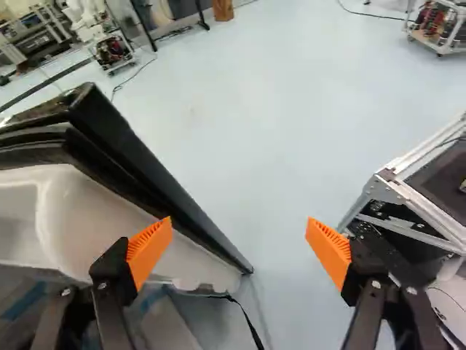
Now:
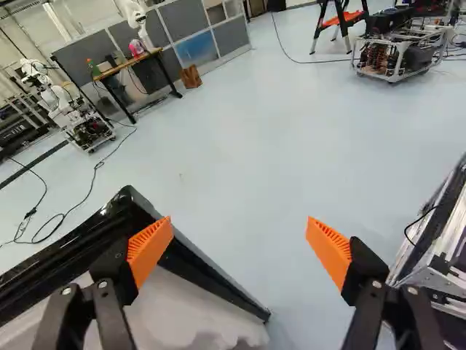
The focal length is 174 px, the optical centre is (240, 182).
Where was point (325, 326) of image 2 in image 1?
[289, 251]
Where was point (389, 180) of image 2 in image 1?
[395, 151]
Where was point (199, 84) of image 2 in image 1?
[230, 17]
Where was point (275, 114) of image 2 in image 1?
[304, 65]
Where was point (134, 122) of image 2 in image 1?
[155, 49]
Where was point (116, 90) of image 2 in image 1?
[142, 8]
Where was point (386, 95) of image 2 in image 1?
[430, 67]
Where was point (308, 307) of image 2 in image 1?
[279, 235]
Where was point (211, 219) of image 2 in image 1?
[214, 154]
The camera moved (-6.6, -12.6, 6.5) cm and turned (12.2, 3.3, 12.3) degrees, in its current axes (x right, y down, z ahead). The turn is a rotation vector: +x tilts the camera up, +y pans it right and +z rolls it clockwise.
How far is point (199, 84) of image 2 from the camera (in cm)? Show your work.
Match in image 1: (230, 17)
Lens distortion: small
With the camera's turn undone = (230, 17) rotated by (-12.2, -3.3, -12.3) degrees = (196, 81)
Parallax in x = 196 - 199 = -3 px, too small to triangulate
Depth: about 310.7 cm
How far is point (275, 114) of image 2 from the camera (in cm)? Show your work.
Match in image 1: (304, 65)
Lens distortion: small
With the camera's turn undone = (304, 65) rotated by (-12.2, -3.3, -12.3) degrees = (267, 106)
Parallax in x = 267 - 275 = -8 px, too small to triangulate
Depth: about 177.7 cm
